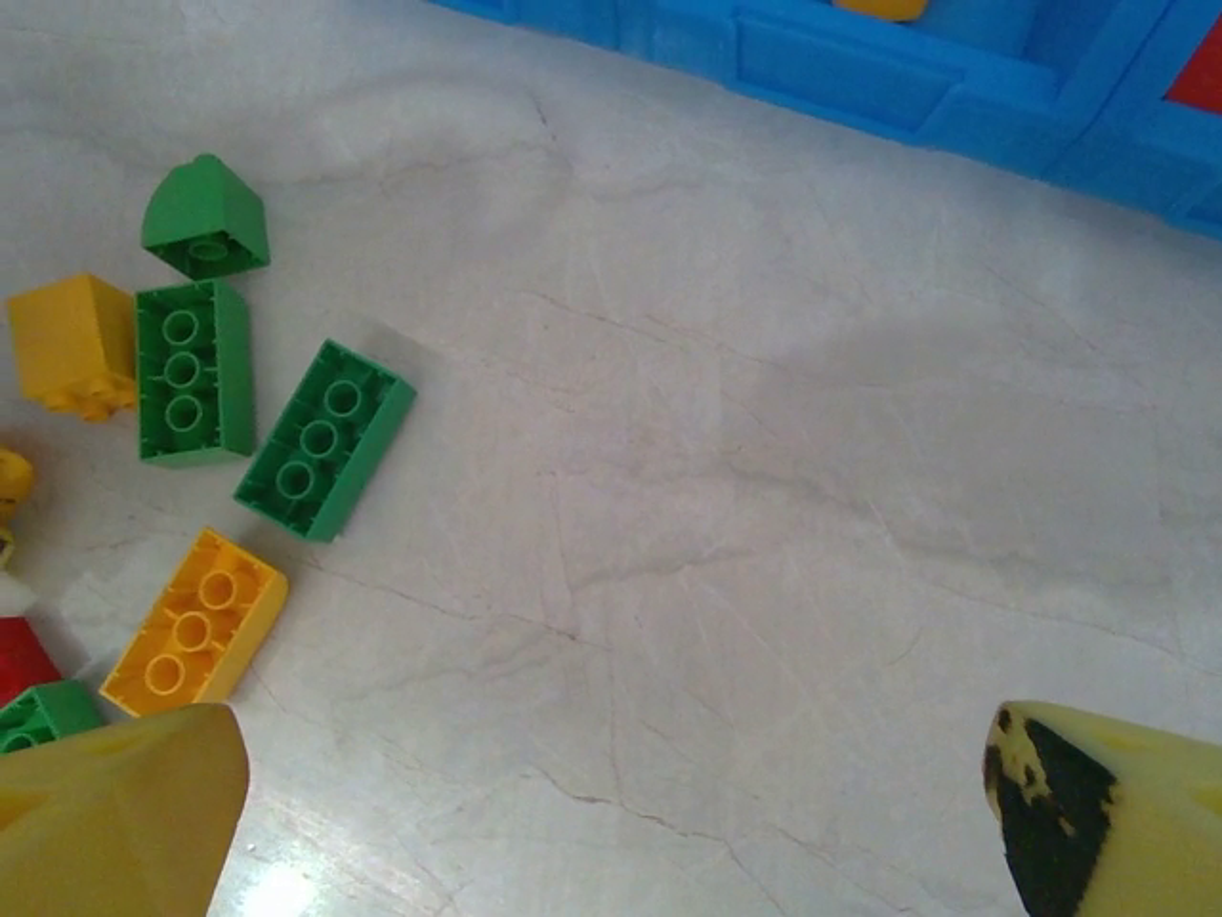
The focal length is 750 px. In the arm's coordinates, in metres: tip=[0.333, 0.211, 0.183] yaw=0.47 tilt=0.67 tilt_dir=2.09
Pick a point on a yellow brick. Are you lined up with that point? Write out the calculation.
Yellow brick: pixel (73, 325)
Where the gripper would land if lowered vertically: (631, 664)
Offset right in the picture: about -0.192 m
Offset up in the picture: about 0.117 m
Picture right, in the arm's axes = (cos(yaw), sin(yaw)) = (cos(0.47), sin(0.47)) = (0.892, 0.453)
Picture up, in the arm's axes = (-sin(yaw), cos(yaw)) = (-0.453, 0.892)
Move = offset right * picture right + offset up * picture up = -0.192 * (0.892, 0.453) + 0.117 * (-0.453, 0.892) = (-0.224, 0.017) m
New position = tip + move = (0.333, 0.211) + (-0.224, 0.017) = (0.109, 0.228) m
Distance to move = sqrt((-0.224)^2 + 0.017^2) = 0.225 m
Lined up (within 0.02 m)? 0.225 >= 0.02, so no
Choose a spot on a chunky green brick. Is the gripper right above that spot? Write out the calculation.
Chunky green brick: pixel (205, 228)
Where the gripper would land if lowered vertically: (631, 664)
Offset right in the picture: about -0.145 m
Offset up in the picture: about 0.151 m
Picture right, in the arm's axes = (cos(yaw), sin(yaw)) = (cos(0.47), sin(0.47)) = (0.892, 0.453)
Picture up, in the arm's axes = (-sin(yaw), cos(yaw)) = (-0.453, 0.892)
Move = offset right * picture right + offset up * picture up = -0.145 * (0.892, 0.453) + 0.151 * (-0.453, 0.892) = (-0.198, 0.069) m
New position = tip + move = (0.333, 0.211) + (-0.198, 0.069) = (0.135, 0.280) m
Distance to move = sqrt((-0.198)^2 + 0.069^2) = 0.210 m
Lined up (within 0.02 m)? 0.210 >= 0.02, so no
